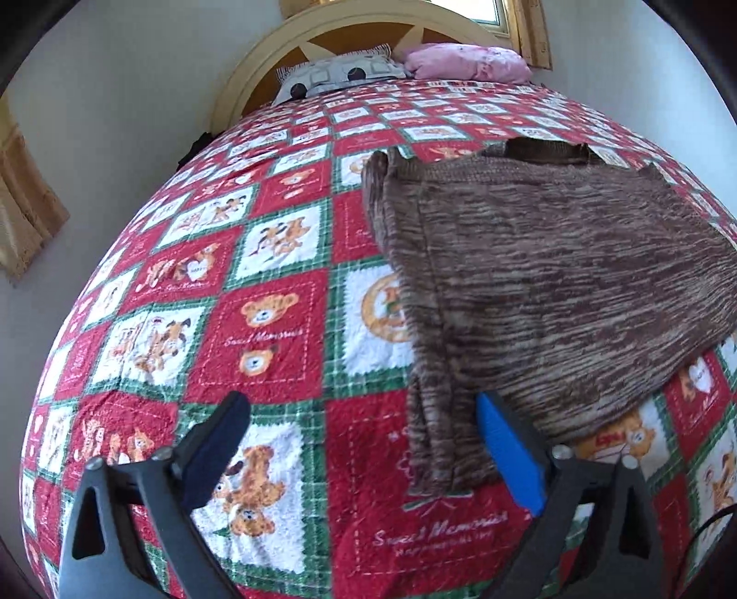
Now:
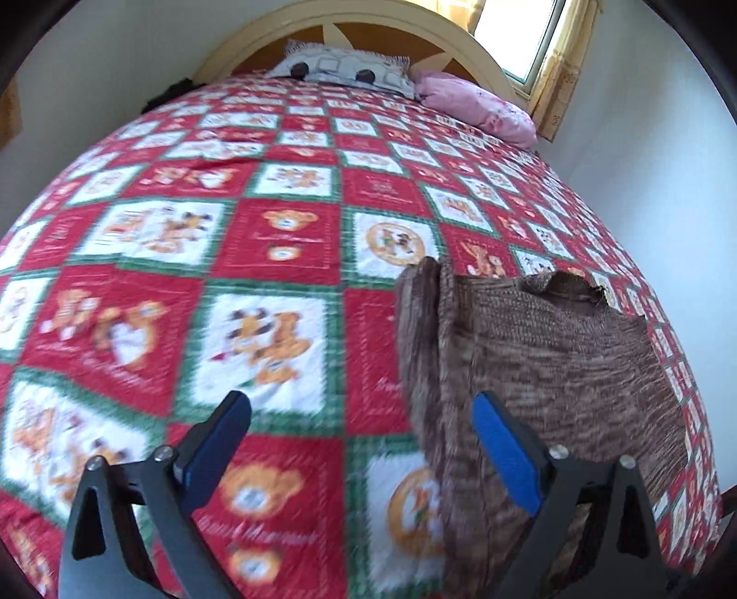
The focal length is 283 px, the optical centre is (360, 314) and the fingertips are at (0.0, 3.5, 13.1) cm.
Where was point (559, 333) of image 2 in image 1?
[529, 173]
